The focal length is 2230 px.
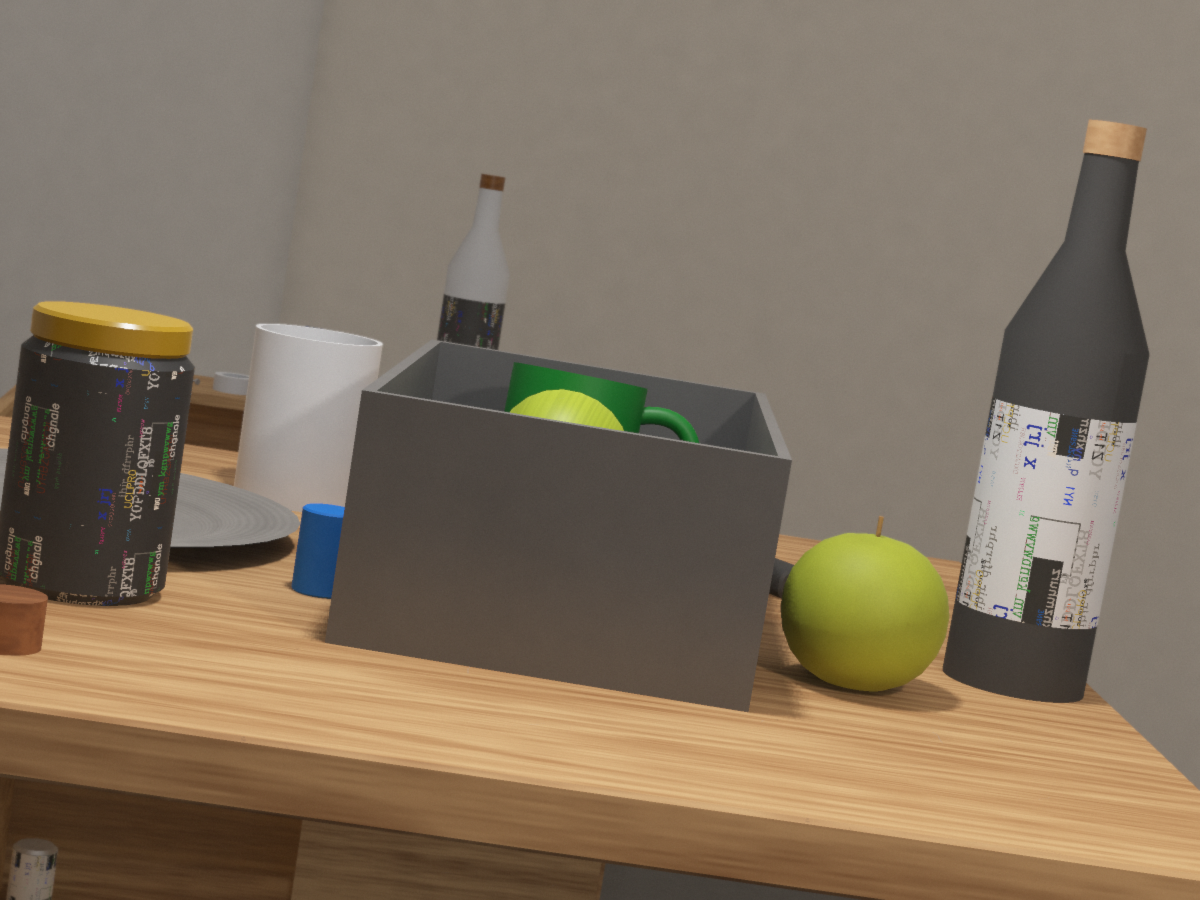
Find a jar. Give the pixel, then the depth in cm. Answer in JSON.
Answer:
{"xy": [95, 453], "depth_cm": 102.2}

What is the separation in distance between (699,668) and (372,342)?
1.480 feet

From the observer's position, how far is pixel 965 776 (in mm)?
984

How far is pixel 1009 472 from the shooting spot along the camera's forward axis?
1.16m

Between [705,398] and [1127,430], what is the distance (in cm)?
26.5

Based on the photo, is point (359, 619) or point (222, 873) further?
point (222, 873)

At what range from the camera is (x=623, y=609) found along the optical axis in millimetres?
1033

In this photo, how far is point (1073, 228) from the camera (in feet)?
3.81

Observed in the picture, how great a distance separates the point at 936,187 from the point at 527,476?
3082mm

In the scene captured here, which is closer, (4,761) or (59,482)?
(4,761)

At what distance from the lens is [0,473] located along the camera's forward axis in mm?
1291

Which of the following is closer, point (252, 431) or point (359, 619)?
point (359, 619)

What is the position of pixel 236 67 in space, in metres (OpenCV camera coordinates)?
(-0.787, -0.828, 4.826)

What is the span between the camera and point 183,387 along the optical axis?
41.18 inches

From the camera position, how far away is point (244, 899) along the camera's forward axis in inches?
112.71

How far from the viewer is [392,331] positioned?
4.85 meters

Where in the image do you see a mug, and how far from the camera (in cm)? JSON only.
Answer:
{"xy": [303, 413], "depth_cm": 135.5}

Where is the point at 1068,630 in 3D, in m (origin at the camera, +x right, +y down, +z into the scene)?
(0.244, 0.094, 1.160)

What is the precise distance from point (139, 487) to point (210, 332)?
12.970 ft
